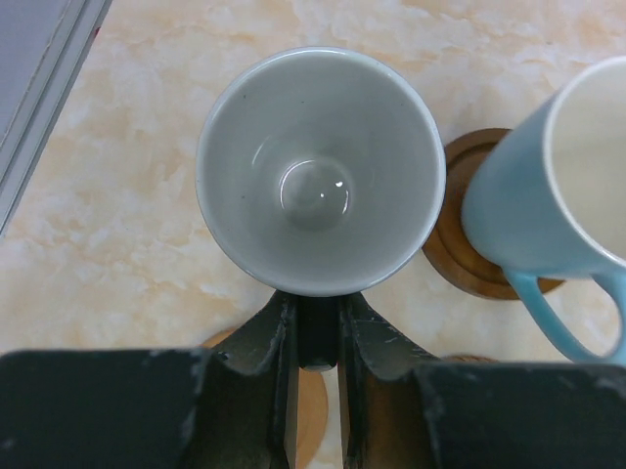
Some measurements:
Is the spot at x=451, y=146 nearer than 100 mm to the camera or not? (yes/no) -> no
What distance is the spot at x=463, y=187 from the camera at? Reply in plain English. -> Close to 237 mm.
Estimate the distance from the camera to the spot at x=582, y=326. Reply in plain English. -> Maybe 235 mm.
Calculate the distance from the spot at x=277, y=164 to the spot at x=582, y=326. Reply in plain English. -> 220 mm
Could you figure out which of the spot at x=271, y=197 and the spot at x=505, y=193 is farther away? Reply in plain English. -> The spot at x=505, y=193 is more distant.
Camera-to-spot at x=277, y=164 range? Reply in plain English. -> The depth is 136 mm.
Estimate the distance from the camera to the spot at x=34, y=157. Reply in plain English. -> Its depth is about 244 mm.
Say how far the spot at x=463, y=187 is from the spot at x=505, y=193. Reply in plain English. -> Looks like 75 mm.
